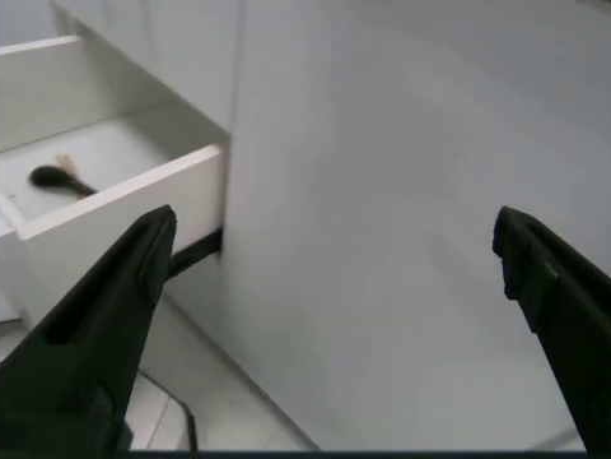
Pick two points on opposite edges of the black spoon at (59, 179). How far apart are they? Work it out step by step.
True size ≈ 7.6 cm
Edge pixels: (31, 174), (86, 184)
Apparent size = sqrt((86 - 31)^2 + (184 - 174)^2) = 56 px
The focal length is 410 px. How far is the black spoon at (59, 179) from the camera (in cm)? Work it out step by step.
Depth = focal length * true size / apparent size = 410 * 7.6 / 56 = 55.6 cm
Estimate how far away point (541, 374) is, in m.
0.295
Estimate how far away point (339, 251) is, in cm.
38.9
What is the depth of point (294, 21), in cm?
29.3
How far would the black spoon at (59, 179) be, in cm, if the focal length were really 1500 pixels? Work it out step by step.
Depth = focal length * true size / apparent size = 1500 * 7.6 / 56 = 203.6 cm
